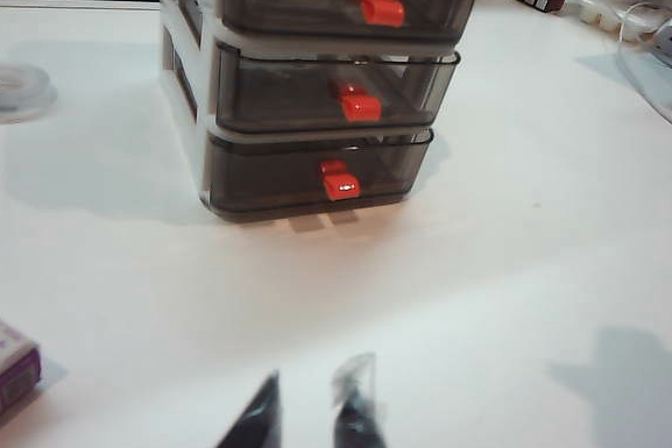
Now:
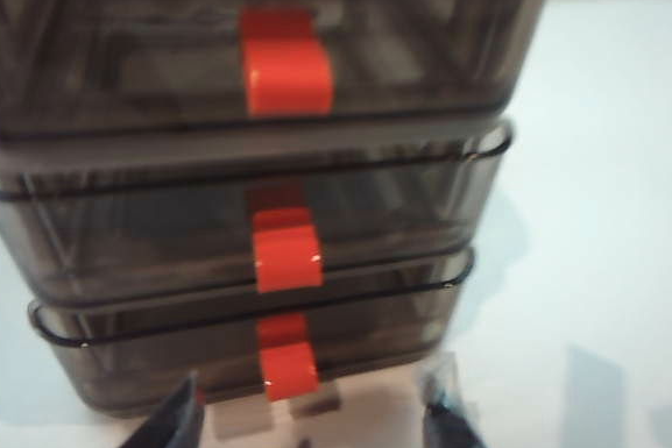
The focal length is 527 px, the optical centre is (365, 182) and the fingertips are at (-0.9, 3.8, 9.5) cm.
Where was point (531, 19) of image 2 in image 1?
[472, 0]
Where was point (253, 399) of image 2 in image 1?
[308, 216]
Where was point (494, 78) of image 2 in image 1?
[453, 27]
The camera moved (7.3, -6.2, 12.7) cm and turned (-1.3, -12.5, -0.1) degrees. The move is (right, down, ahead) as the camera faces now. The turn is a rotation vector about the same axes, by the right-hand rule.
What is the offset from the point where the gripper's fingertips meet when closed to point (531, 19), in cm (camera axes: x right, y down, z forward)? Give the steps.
Same point in image 1: (472, 0)
Lens distortion: small
Corrected for the turn = (472, 0) rotated by (1.3, 12.5, 0.1) degrees = (601, -27)
Shift in x = 601 − 531 = 70 px
Pixels from centre = 601 − 365 = 236 px
Depth = (focal length × move right − pixels from centre × move ahead) ÷ shift = (527 × 7.3 − 236 × 12.7) ÷ 70 = (3847.1 − 2997.2) ÷ 70 = 849.9 ÷ 70 = 12.1 cm
Right of the camera = (x − centre x) × depth ÷ focal length = (531 − 365) × 12.1 ÷ 527 = 3.8 cm
Down from the camera = (y − centre y) × depth ÷ focal length = (19 − 182) × 12.1 ÷ 527 = -3.7 cm
From the fingertips = (right, down, depth) − fingertips = (3.8, -3.7, 12.1) − (-0.9, 3.8, 9.5) = (4.7, -7.5, 2.6) cm
Would closing now pinch that exact spot? no
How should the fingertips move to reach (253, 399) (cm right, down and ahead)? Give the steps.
Same point in image 1: (308, 216)
Lens distortion: small
Corrected for the turn = (308, 216) rotated by (1.3, 12.5, 0.1) degrees = (423, 204)
Shift in y = 204 − 399 = -195 px
Pixels from centre = 204 − 182 = 22 px
Depth = (focal length × move down − pixels from centre × move ahead) ÷ shift = (527 × (-6.2) − 22 × 12.7) ÷ (-195) = (-3267.4 − 279.4) ÷ (-195) = -3546.8 ÷ (-195) = 18.2 cm
Right of the camera = (x − centre x) × depth ÷ focal length = (253 − 365) × 18.2 ÷ 527 = -3.9 cm
Down from the camera = (y − centre y) × depth ÷ focal length = (399 − 182) × 18.2 ÷ 527 = 7.5 cm
From the fingertips = (right, down, depth) − fingertips = (-3.9, 7.5, 18.2) − (-0.9, 3.8, 9.5) = (-3.0, 3.7, 8.7) cm
Would closing now pinch that exact spot? no
